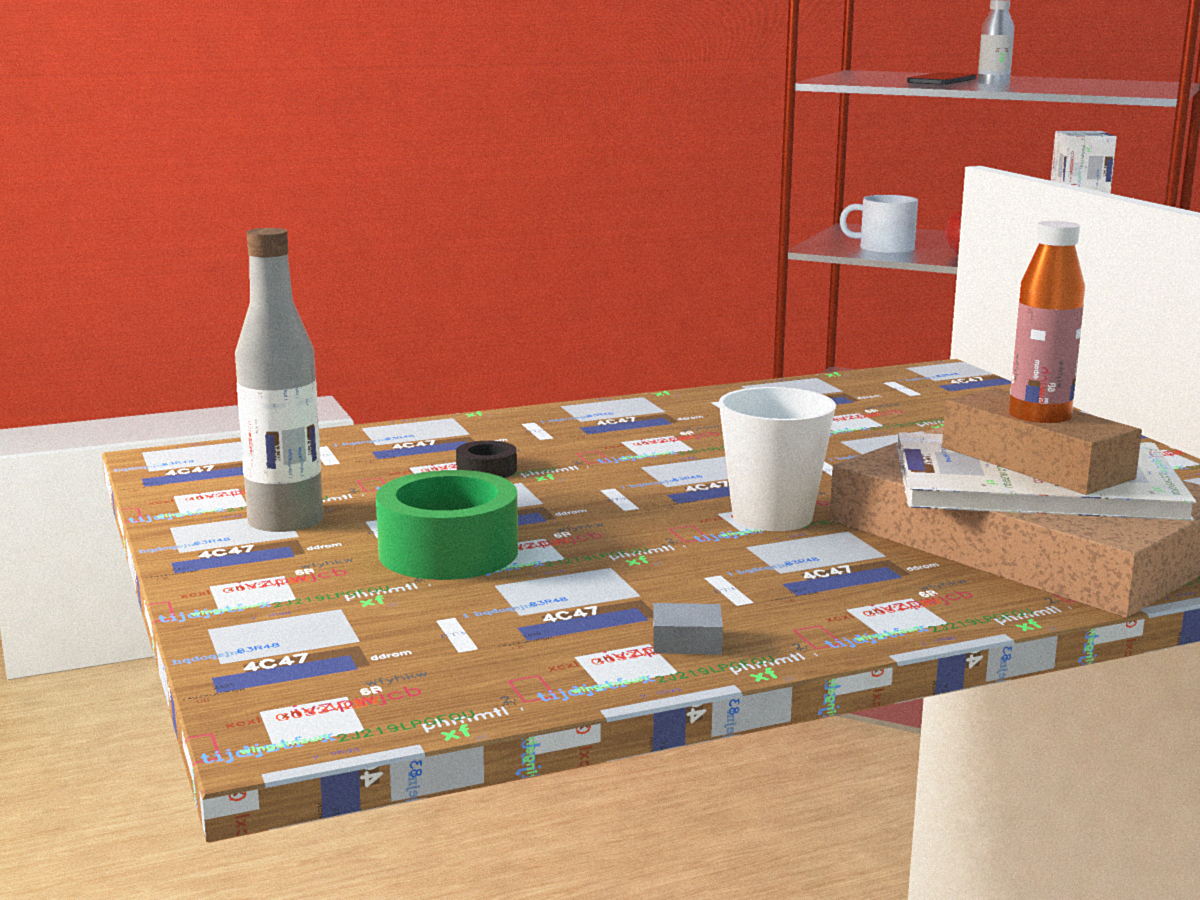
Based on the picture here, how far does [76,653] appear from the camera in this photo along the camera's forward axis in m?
2.836

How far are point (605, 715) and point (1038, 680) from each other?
86.4cm

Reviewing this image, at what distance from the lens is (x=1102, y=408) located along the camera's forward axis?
1.481m

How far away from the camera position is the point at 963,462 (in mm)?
1159

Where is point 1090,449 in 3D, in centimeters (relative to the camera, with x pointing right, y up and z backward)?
(34.9, 0.0, -107.9)

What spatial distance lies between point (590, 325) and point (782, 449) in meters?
2.517

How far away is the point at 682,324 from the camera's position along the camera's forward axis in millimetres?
3739

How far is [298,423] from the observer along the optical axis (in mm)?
1166

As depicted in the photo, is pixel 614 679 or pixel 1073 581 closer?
pixel 614 679

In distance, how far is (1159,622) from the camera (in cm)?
105.0

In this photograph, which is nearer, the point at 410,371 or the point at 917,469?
the point at 917,469

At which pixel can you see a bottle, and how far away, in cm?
[277,396], 115.2 cm

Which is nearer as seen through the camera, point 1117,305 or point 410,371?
point 1117,305

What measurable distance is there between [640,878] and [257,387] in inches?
51.18

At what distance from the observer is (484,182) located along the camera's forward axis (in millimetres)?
3458

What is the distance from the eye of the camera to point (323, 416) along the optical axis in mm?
2918

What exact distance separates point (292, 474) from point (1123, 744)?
0.873 m

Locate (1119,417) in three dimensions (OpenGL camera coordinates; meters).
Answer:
(0.500, 0.031, -1.460)
